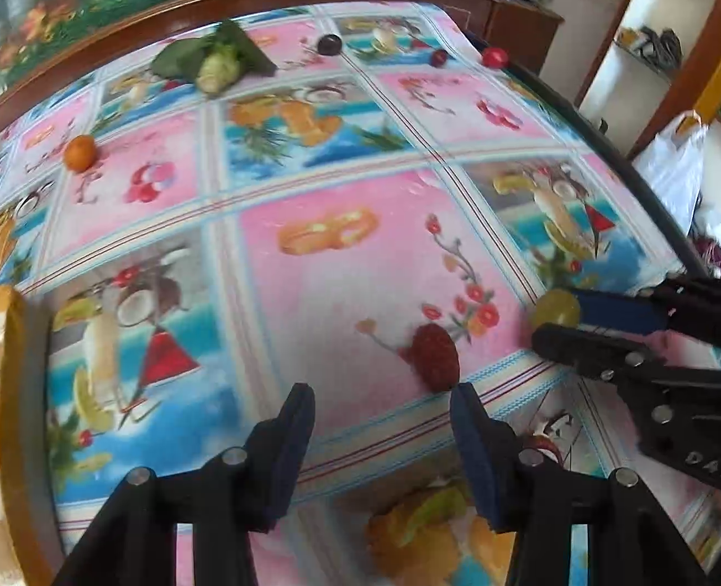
- In terms of distance to the camera, which is greater: point 338,451 or point 648,219?
- Point 648,219 is the more distant one.
- How far back from the lens is point 237,385? [cm]
- Looks like 13.5 centimetres.
- In terms of distance from the camera, does point 462,390 exceed point 563,487?
- yes
